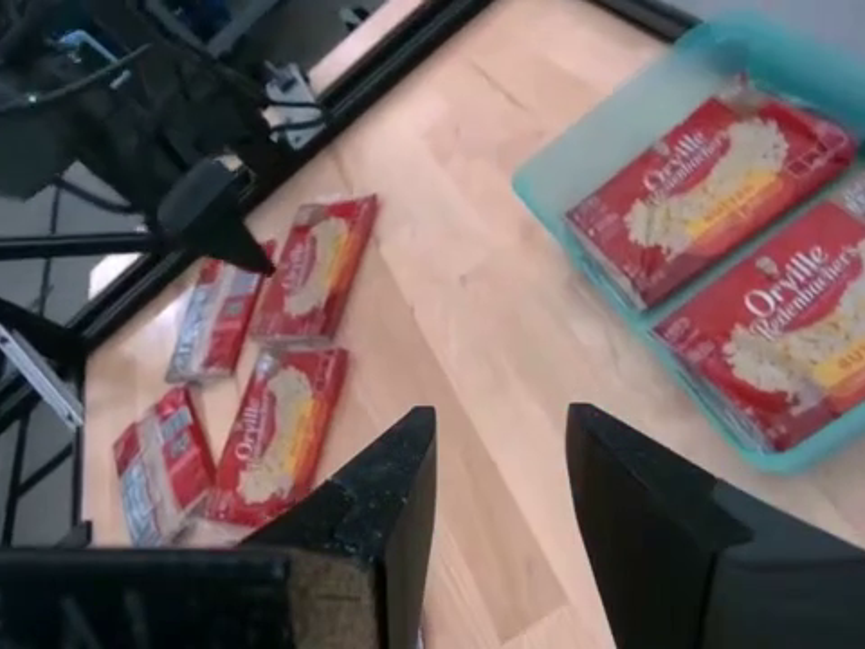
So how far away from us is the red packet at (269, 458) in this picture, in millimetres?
472 millimetres
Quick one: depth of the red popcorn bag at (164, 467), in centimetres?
53.8 centimetres
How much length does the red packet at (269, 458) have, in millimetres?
151 millimetres
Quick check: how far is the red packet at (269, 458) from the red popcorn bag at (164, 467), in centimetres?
13.7 centimetres
